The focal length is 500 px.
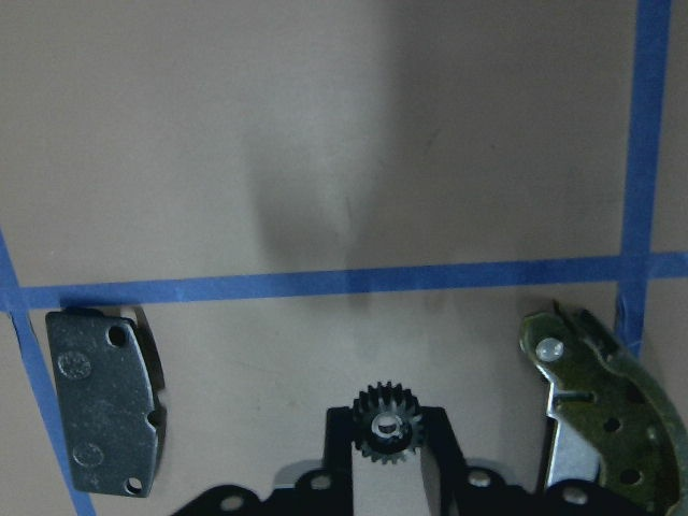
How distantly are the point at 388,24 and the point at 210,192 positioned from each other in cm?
8.2

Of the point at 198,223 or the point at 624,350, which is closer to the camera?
the point at 624,350

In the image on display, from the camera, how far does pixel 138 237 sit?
0.185 m

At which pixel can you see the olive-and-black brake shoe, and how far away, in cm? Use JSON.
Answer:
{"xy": [603, 404], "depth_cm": 17.6}

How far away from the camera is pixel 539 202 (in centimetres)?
17.1

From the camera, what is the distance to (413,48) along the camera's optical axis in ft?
0.518

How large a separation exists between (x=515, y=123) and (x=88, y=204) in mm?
153

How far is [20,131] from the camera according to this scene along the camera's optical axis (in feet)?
0.574

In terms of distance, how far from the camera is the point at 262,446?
215 mm

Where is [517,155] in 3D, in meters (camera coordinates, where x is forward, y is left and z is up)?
(0.167, -0.057, 0.035)

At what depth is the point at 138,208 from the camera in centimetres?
18.1

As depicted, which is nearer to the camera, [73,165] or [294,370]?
[73,165]

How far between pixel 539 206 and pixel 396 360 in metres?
0.078

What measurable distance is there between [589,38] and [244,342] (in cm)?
16.0

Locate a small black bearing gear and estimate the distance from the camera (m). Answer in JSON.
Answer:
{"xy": [389, 428], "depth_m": 0.144}

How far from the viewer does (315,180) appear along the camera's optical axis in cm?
17.4

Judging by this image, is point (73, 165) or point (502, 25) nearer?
point (502, 25)

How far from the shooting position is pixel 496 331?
0.619 ft

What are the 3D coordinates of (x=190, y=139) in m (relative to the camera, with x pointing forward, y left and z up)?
(0.172, 0.054, 0.042)
